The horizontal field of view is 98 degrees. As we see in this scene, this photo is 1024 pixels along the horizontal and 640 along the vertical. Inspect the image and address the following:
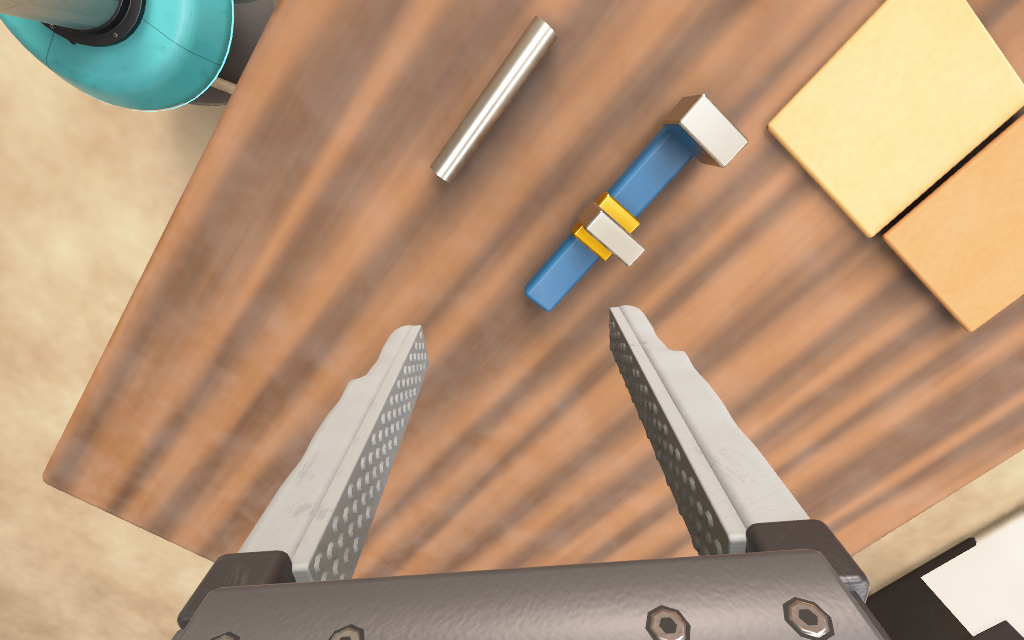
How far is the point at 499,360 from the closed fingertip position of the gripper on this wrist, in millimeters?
209

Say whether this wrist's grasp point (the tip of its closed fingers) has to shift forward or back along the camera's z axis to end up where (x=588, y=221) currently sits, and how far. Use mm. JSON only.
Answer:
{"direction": "forward", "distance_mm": 112}

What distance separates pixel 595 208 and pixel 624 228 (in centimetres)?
2.9

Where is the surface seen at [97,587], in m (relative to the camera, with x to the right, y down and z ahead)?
(-1.624, 1.048, 1.759)

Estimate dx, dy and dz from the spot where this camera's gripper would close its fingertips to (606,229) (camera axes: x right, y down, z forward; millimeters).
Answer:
(57, -62, 110)

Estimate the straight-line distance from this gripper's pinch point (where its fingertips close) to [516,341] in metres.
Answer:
0.20

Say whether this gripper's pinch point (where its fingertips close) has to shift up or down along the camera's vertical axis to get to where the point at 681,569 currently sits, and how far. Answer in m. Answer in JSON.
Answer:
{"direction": "down", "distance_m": 0.025}

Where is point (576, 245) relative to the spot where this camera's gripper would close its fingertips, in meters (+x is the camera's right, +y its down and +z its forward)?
(0.044, -0.059, 0.149)

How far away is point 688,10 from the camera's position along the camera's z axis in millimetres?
276

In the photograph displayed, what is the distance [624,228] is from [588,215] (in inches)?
1.17

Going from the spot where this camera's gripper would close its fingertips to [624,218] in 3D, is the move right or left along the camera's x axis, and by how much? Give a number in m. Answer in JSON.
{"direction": "right", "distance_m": 0.075}

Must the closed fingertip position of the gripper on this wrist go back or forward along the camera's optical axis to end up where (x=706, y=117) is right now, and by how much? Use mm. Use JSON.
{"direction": "forward", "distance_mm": 84}

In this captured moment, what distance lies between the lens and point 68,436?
1.341ft

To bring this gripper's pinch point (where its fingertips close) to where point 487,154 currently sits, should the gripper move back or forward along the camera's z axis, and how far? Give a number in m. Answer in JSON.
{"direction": "forward", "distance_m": 0.141}

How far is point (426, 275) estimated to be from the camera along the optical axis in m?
0.34

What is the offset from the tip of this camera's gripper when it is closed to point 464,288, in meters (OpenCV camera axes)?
(-0.039, -0.031, 0.181)

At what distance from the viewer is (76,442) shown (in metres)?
0.41

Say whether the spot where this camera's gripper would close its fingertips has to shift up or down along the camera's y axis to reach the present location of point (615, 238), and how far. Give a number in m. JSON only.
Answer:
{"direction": "up", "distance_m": 0.057}

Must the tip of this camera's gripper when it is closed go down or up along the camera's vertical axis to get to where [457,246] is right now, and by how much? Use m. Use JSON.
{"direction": "up", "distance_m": 0.061}

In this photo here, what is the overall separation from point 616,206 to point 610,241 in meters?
0.04
